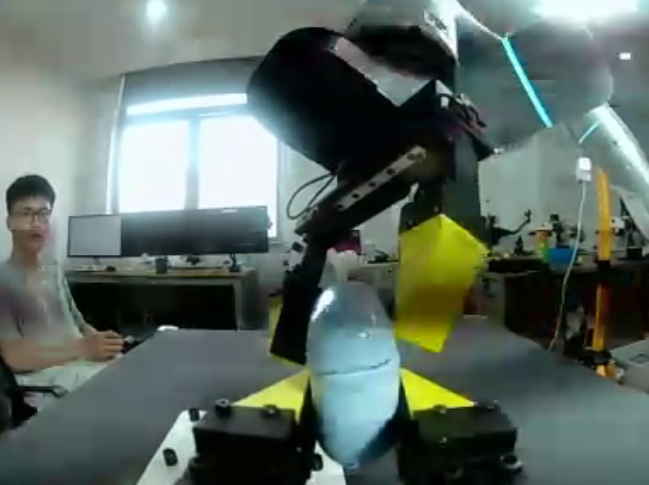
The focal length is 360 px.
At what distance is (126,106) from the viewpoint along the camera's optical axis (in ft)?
8.878

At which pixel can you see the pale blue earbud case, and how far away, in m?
[353, 351], 0.096 m

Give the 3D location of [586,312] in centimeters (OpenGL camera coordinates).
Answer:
(134.1, -37.0, -146.3)

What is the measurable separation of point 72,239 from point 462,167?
2.982 meters

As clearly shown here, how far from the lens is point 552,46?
0.218m

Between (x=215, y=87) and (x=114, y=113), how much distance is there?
0.966 m

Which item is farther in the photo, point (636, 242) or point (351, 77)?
point (636, 242)

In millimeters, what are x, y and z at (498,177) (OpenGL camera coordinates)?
(1399, 525, -2628)

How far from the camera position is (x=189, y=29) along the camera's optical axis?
7.251 ft

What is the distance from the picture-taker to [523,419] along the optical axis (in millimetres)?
280

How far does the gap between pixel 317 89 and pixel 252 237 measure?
90.04 inches

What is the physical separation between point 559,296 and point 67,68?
385.8 centimetres

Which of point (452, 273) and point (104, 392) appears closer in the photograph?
point (452, 273)

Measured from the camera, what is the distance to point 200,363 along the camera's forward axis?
1.649 ft

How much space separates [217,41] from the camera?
94.93 inches

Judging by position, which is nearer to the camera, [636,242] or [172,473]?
[172,473]

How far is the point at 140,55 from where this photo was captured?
2.399 meters

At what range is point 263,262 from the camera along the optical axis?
256.1 centimetres
